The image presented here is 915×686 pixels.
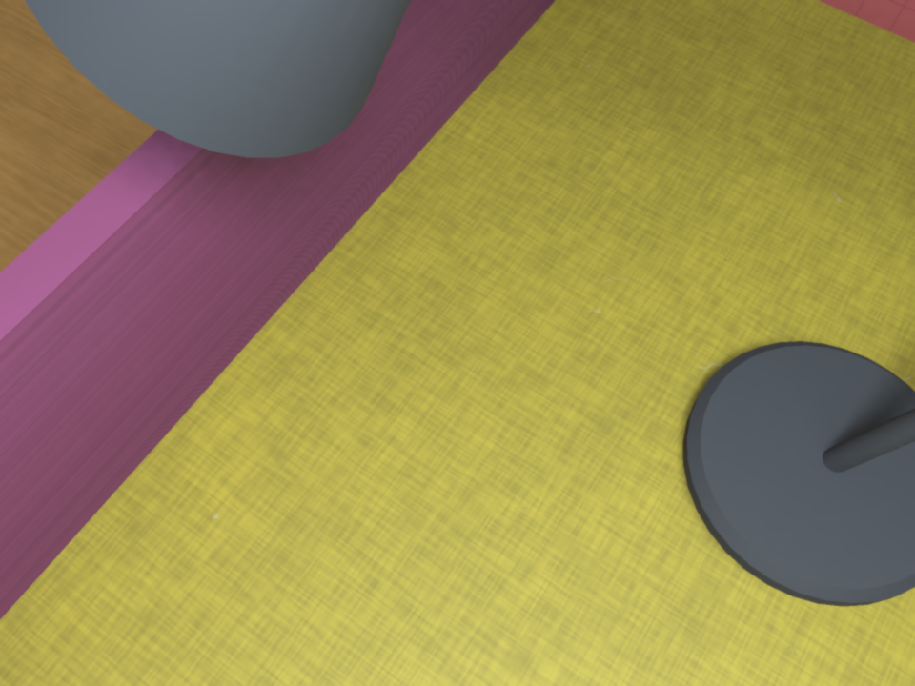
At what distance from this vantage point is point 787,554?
14.78 inches

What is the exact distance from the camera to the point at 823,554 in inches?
14.80

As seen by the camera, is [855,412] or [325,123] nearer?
[325,123]

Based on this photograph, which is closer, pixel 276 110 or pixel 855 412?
pixel 276 110

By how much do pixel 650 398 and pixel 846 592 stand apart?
4.80 inches

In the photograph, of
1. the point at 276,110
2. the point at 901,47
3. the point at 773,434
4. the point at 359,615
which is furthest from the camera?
the point at 901,47

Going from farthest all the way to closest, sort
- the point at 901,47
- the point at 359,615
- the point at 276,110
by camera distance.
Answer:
the point at 901,47 > the point at 359,615 > the point at 276,110

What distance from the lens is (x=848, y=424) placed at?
1.327 feet

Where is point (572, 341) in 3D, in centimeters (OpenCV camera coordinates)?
(5.9, -0.1, 44.2)

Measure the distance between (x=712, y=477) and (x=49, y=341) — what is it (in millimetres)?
282

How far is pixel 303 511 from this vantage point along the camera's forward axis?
15.66 inches

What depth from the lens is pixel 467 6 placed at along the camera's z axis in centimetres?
45.2

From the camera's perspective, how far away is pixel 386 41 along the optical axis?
0.677 feet

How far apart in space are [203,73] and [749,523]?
0.994 ft

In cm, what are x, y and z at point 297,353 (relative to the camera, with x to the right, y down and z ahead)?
(-8.1, 0.5, 43.5)

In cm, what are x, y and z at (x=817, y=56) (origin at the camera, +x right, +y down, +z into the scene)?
(22.6, -18.0, 54.0)

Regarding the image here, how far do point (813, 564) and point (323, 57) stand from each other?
305mm

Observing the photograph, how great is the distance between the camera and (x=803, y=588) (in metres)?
0.372

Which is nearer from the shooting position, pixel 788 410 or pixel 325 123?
pixel 325 123

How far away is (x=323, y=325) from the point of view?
0.443 m

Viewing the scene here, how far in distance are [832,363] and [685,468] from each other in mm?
92

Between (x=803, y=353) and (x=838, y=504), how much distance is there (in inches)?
3.01

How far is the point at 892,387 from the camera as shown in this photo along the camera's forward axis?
414mm
